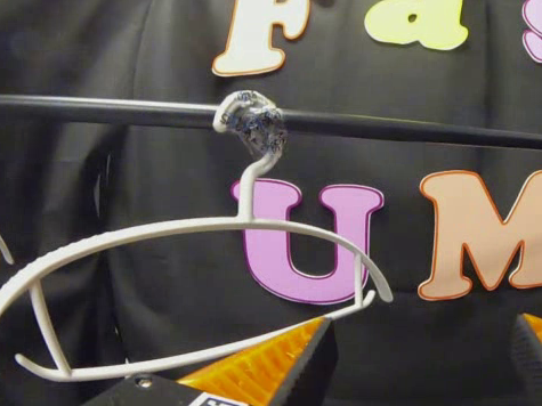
The black horizontal rail at column 426, row 131 and the surface at column 302, row 29: which one is nearer to the camera? -> The black horizontal rail at column 426, row 131
The surface at column 299, row 167 and the surface at column 274, row 388: which one is nearer to the camera? -> The surface at column 274, row 388
The surface at column 352, row 130 and the surface at column 171, row 337: which one is nearer to the camera? -> The surface at column 352, row 130
The surface at column 453, row 351 and the surface at column 164, row 107: which one is nearer to the camera? -> The surface at column 164, row 107
what is distance between the black horizontal rail at column 426, row 131 and the surface at column 274, row 388 -> 21 centimetres
Estimate the real-world distance between the surface at column 164, row 107 and the surface at column 453, row 351. -> 73 centimetres
